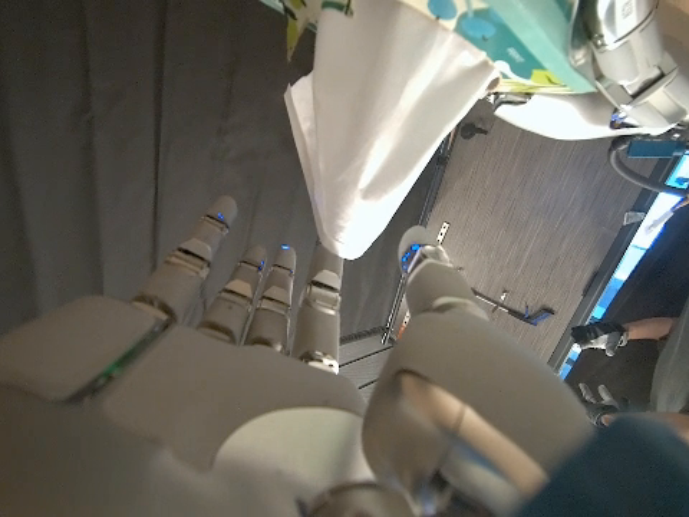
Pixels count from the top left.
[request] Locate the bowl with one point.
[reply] Not visible.
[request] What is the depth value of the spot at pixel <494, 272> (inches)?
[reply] 75.4
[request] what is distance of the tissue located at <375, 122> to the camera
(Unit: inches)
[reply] 4.8
